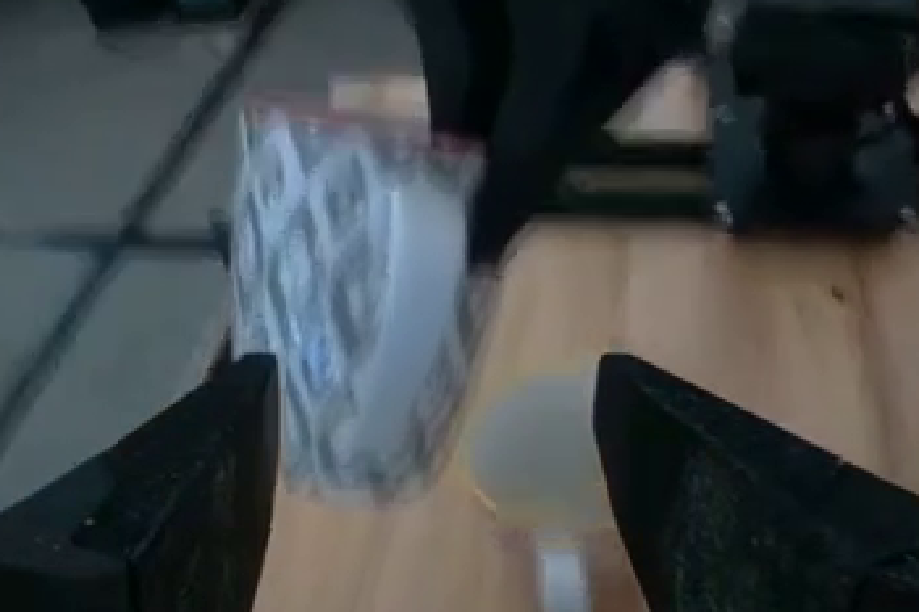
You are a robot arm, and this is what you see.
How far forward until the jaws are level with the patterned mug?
103 millimeters

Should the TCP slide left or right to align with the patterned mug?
left

